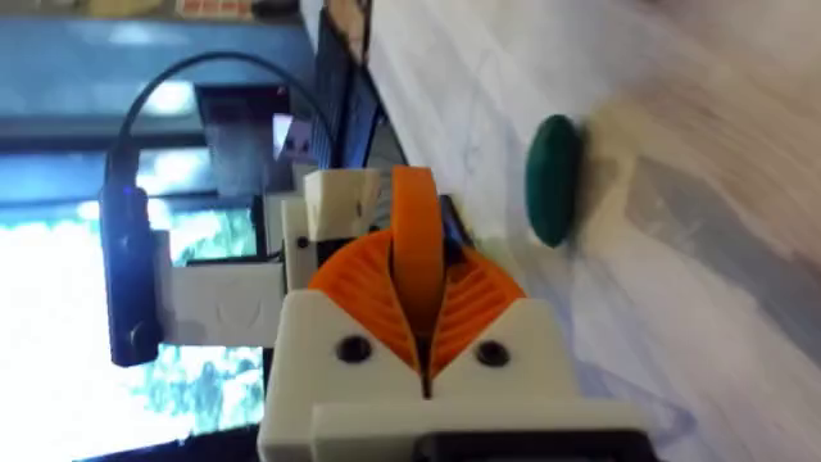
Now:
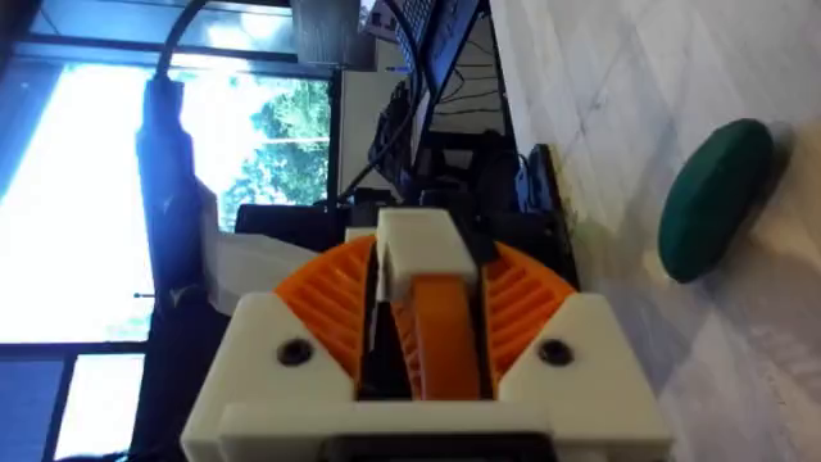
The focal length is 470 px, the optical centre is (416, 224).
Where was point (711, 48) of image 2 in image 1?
[530, 83]
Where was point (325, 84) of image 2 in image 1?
[246, 213]
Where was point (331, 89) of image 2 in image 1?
[253, 216]
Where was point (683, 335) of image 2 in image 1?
[568, 290]
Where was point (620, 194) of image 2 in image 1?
[504, 207]
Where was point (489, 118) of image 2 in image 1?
hidden
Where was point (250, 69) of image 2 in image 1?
[171, 208]
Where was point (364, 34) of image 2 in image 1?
[281, 159]
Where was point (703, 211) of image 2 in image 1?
[546, 181]
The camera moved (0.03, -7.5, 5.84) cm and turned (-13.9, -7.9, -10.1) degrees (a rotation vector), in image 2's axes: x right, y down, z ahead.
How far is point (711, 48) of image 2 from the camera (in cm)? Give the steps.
In image 1: (530, 83)
Lens distortion: small
Without the rotation = (530, 83) rotated by (13.9, 7.9, 10.1) degrees = (657, -32)
Disparity in y = -32 - 48 = -80 px
Pixels from centre = -32 - 224 = -256 px
Depth = (focal length × move down - pixels from centre × move ahead) / disparity = (470 × (-7.5) - (-256) × 5.84) / (-80) = (-3525 - (-1495.04)) / (-80) = -2029.96 / (-80) = 25.4 cm
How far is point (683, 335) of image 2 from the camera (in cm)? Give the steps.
In image 1: (568, 290)
Lens distortion: small
Without the rotation = (568, 290) rotated by (13.9, 7.9, 10.1) degrees = (636, 209)
Disparity in y = 209 - 335 = -126 px
Pixels from centre = 209 - 224 = -15 px
Depth = (focal length × move down - pixels from centre × move ahead) / disparity = (470 × (-7.5) - (-15) × 5.84) / (-126) = (-3525 - (-87.6)) / (-126) = -3437.4 / (-126) = 27.3 cm
